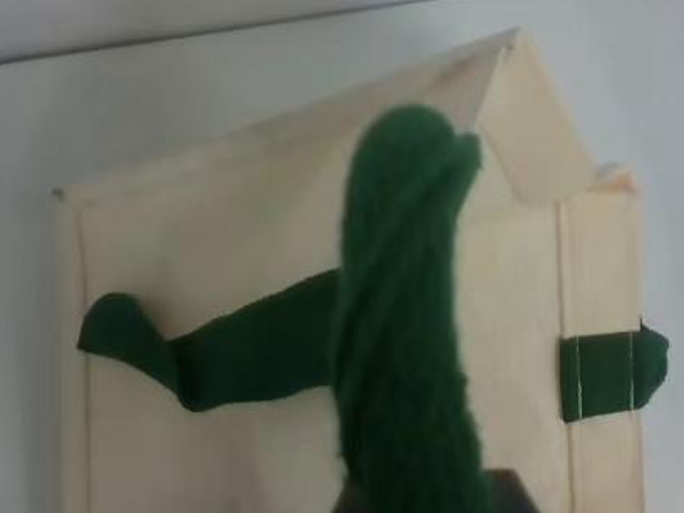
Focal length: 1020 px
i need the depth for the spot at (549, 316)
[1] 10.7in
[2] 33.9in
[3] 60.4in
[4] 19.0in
[4]
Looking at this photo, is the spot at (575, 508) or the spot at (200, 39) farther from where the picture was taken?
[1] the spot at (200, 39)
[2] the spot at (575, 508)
[1]
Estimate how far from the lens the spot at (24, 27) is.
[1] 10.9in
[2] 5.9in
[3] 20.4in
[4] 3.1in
[3]
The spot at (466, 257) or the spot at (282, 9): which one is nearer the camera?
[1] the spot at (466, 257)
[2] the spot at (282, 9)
[1]
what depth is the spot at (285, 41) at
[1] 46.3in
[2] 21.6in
[2]
